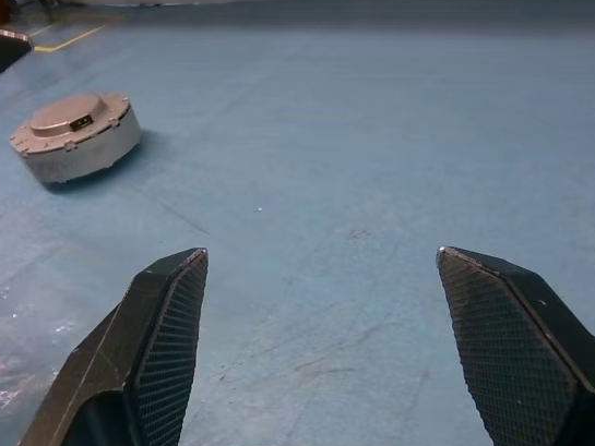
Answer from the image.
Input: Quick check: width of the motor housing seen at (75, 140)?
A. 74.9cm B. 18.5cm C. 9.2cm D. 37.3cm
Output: C. 9.2cm
